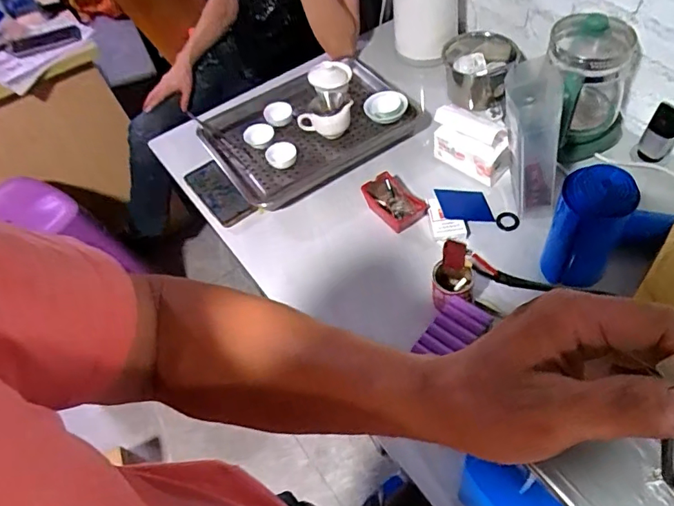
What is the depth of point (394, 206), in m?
0.86
